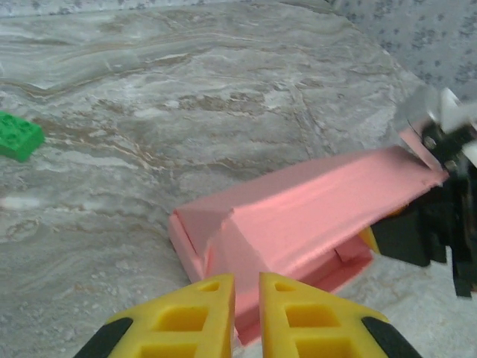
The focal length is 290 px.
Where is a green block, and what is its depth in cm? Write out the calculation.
Position in the image: (19, 136)
Edge pixels: (10, 157), (24, 119)
Apparent size = √((24 - 10)² + (157 - 119)²) = 40 px
True size ≈ 3.7 cm
Depth = focal length × true size / apparent size = 290 × 3.7 / 40 = 26.8 cm
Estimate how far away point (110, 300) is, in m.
0.222
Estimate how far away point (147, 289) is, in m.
0.234
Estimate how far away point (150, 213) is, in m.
0.269
